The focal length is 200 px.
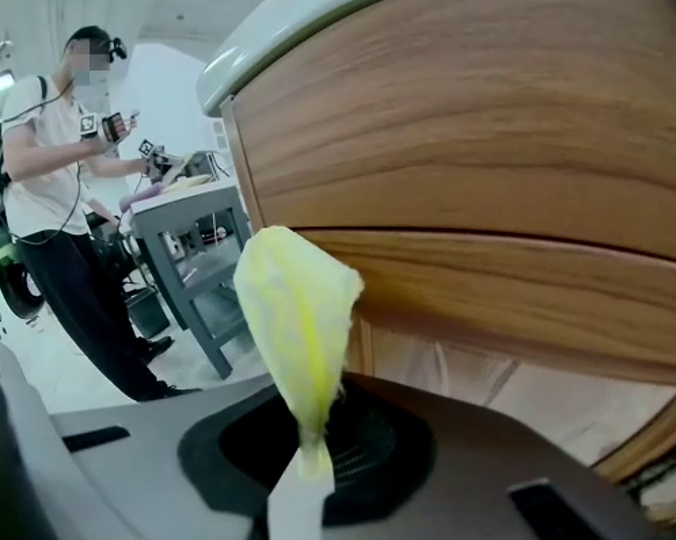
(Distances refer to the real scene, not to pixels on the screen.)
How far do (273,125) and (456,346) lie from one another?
115 mm

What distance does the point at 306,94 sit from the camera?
0.056m

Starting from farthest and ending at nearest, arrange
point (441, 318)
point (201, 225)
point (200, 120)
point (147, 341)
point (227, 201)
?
point (200, 120) → point (201, 225) → point (147, 341) → point (227, 201) → point (441, 318)

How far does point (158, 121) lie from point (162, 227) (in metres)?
3.109

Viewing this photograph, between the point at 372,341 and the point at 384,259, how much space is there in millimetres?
50

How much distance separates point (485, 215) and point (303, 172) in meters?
0.063

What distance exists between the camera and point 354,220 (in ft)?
0.240

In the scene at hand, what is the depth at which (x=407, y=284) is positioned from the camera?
0.244ft

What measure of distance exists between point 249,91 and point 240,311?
1.013 m

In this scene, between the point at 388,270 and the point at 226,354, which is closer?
the point at 388,270

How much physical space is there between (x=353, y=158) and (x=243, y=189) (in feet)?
0.214

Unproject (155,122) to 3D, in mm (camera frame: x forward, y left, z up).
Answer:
(1865, 2535, 2131)

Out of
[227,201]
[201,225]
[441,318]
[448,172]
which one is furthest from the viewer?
[201,225]

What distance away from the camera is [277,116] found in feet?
0.216

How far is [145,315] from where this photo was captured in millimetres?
1070

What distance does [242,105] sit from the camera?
0.070m

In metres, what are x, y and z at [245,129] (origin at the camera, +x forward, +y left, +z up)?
(0.077, 0.041, 0.065)

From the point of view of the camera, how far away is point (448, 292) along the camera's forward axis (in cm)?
6.7

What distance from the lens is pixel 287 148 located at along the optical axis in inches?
2.82

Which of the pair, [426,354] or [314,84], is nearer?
[314,84]

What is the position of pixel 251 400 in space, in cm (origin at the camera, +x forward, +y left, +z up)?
(6.7, 3.2, -5.1)

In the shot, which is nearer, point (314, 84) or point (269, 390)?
point (314, 84)

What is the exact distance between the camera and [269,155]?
0.078 meters
